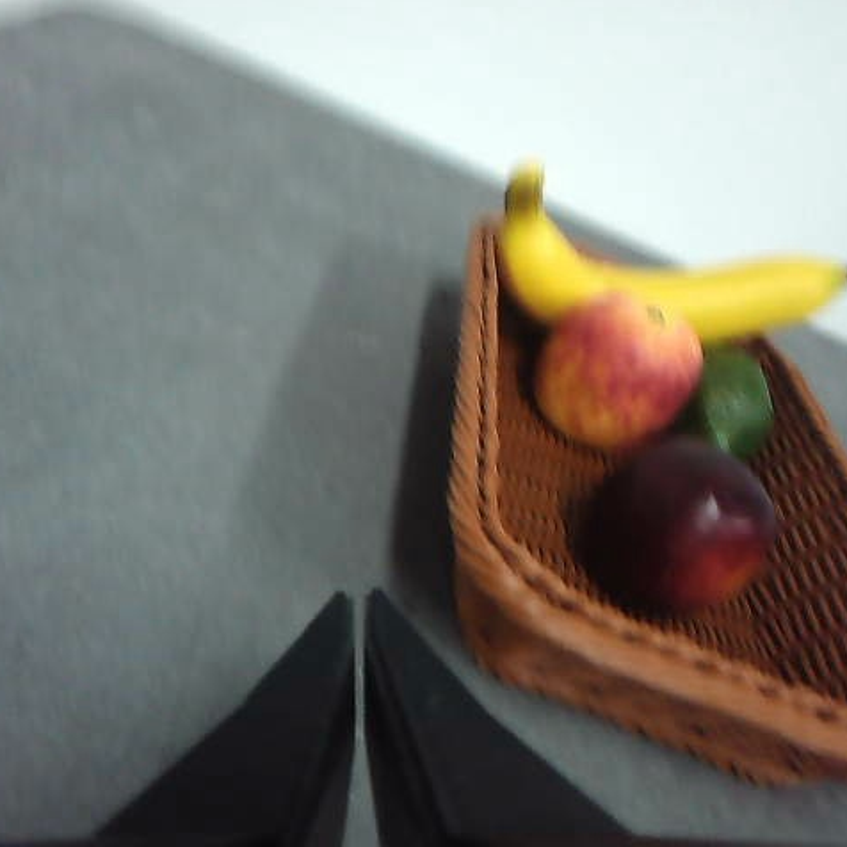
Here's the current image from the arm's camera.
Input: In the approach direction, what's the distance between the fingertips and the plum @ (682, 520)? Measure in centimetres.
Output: 14.0 cm
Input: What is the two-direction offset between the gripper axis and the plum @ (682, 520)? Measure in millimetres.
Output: right 108 mm, then down 56 mm
